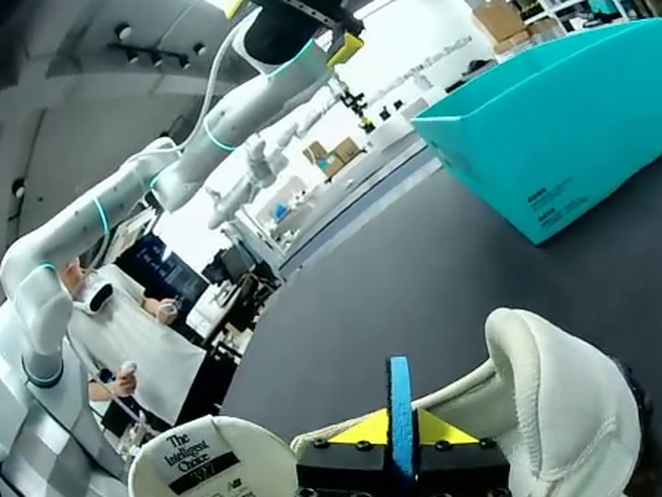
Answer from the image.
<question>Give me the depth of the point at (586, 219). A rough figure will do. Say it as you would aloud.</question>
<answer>two hundred thirteen millimetres</answer>
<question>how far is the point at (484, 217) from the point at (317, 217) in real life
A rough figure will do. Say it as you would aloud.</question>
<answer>one thousand two hundred sixty-four millimetres</answer>
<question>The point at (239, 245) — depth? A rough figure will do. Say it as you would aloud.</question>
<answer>two thousand two hundred fifty-two millimetres</answer>
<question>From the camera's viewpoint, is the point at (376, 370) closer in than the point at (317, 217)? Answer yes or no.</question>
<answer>yes</answer>
